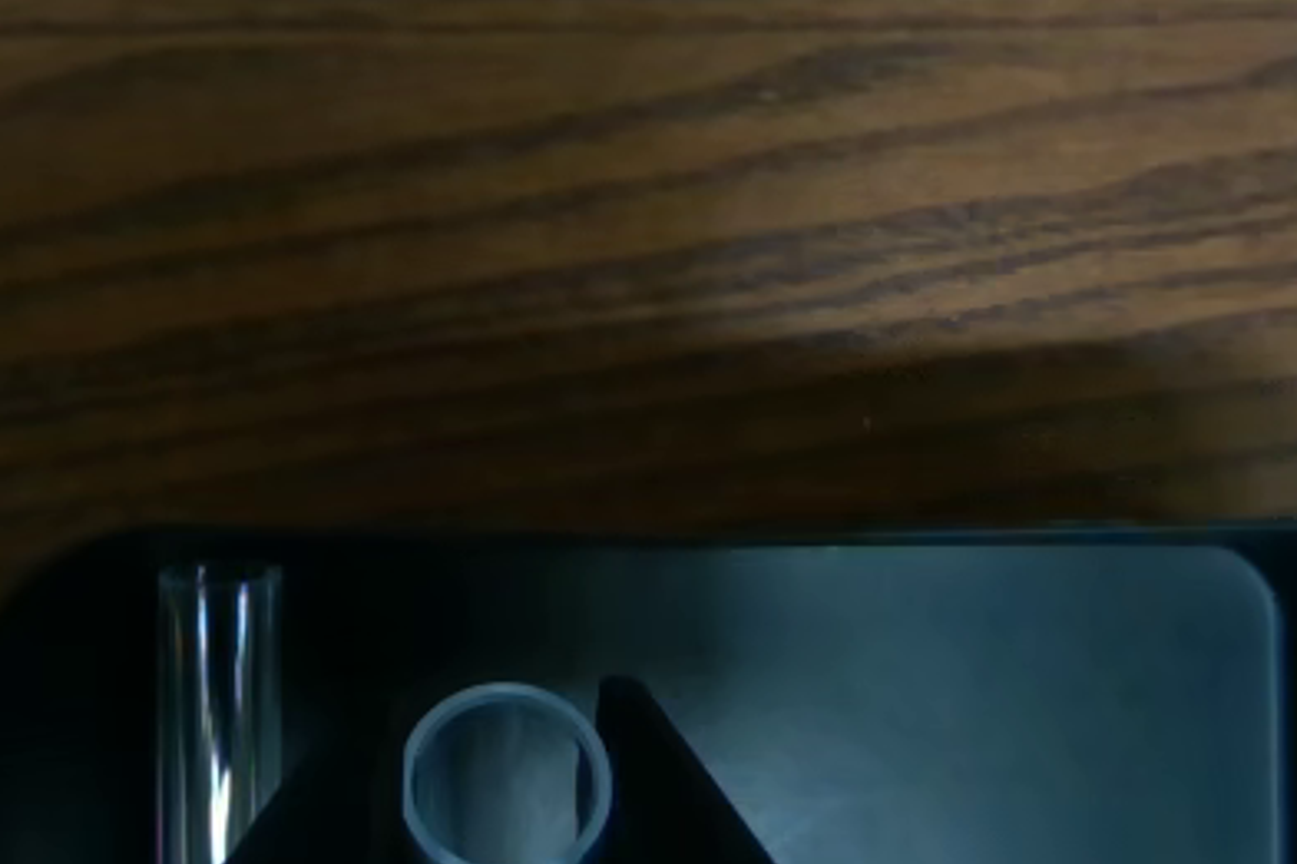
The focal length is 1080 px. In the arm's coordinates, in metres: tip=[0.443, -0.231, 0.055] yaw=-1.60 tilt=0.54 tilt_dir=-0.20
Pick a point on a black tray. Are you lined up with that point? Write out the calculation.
Black tray: pixel (1103, 733)
Going straight down, the gripper lands at: (481, 615)
Offset right in the picture ≈ 0.093 m
Offset up in the picture ≈ -0.016 m
Picture right, in the arm's axes = (cos(yaw), sin(yaw)) = (cos(-1.60), sin(-1.60)) = (-0.029, -1.000)
Picture up, in the arm's axes = (-sin(yaw), cos(yaw)) = (1.000, -0.029)
Move = offset right × picture right + offset up × picture up = 0.093 × (-0.029, -1.000) + (-0.016) × (1.000, -0.029) = (-0.019, -0.093) m
Goal = tip + move = (0.443, -0.231) + (-0.019, -0.093) = (0.424, -0.324) m
Length of the move = √((-0.019)² + (-0.093)²) = 0.095 m
Lined up (within 0.02 m)? 0.095 ≥ 0.02, so no
